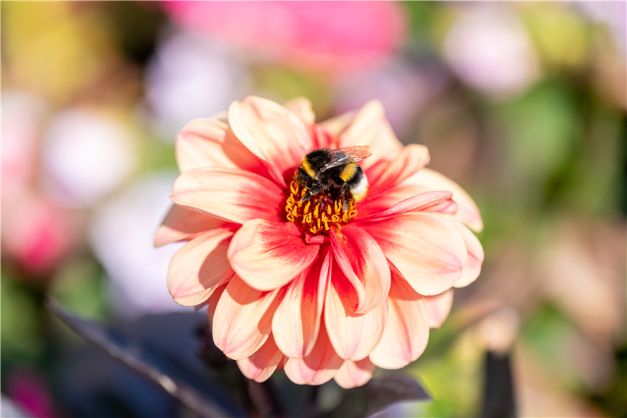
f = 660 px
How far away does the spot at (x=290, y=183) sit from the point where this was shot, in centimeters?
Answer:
Around 17.8 centimeters
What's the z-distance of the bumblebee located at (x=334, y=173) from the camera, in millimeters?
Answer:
Around 168 millimeters
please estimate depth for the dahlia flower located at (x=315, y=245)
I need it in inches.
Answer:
Around 6.5 inches
